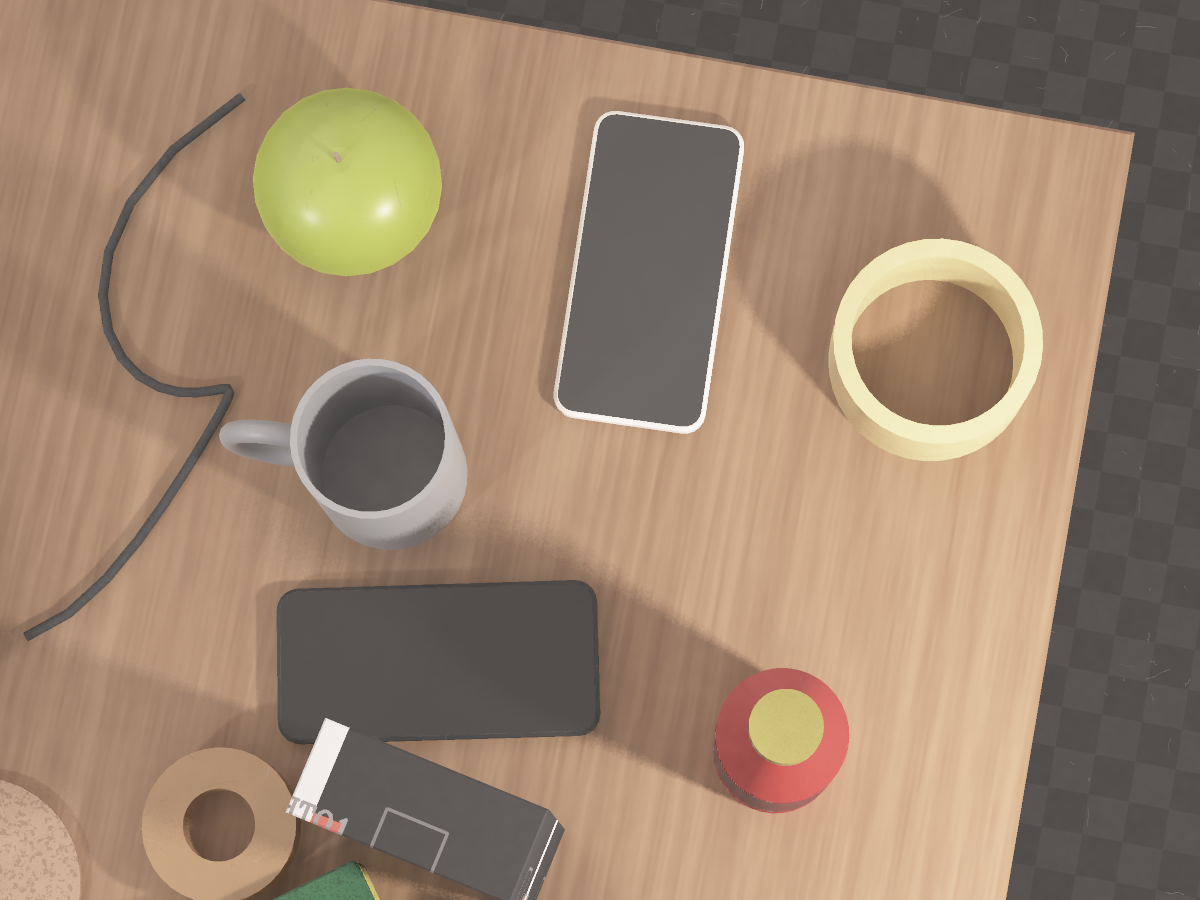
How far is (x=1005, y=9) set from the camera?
2.260 metres

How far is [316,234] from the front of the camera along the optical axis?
1.373m

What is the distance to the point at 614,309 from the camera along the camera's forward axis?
1422 mm

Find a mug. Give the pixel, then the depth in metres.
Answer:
(368, 452), 1.418 metres

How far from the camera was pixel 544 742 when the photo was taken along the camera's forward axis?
139.9 cm

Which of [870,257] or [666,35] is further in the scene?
[666,35]

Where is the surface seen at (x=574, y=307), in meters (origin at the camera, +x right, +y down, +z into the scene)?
(-0.012, -0.065, 1.423)

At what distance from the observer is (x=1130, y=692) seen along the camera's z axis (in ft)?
7.144

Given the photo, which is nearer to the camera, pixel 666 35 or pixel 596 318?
pixel 596 318

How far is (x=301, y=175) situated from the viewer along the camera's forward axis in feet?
4.484

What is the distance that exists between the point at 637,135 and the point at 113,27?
0.251 meters

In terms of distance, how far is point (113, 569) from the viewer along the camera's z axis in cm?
141.2

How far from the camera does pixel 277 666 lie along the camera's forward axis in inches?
55.14

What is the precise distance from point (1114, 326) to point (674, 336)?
0.867 meters

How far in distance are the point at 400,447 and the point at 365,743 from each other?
228mm

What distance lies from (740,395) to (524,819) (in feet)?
0.926

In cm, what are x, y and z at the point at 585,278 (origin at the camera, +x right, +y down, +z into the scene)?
(-0.7, -7.8, 142.5)

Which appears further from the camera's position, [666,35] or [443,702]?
[666,35]
